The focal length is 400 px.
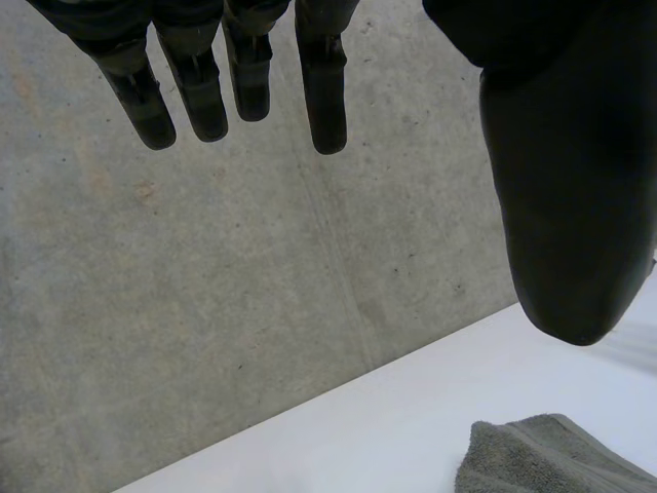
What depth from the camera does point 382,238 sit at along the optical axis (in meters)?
0.712

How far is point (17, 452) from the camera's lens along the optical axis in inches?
22.57

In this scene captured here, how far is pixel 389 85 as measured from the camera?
2.304 feet

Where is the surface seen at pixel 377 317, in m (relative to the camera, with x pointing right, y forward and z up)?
(0.085, 0.717, -0.121)

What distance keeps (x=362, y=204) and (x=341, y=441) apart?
37.4 centimetres

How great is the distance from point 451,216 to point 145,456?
65.2cm

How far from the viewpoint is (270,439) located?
60.1 cm

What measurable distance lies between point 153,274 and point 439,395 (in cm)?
46.0

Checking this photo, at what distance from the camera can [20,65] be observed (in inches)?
21.71

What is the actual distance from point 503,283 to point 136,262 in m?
0.662

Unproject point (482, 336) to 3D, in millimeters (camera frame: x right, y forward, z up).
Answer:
(270, 707, -152)

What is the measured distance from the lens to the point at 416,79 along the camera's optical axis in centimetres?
71.6

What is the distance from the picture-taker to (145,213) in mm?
602

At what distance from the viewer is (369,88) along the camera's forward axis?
2.270ft

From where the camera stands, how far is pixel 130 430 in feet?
2.006

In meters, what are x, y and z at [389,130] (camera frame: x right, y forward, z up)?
(0.105, 0.706, 0.209)

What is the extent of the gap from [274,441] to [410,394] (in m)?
0.212

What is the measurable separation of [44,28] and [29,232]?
28.6 centimetres
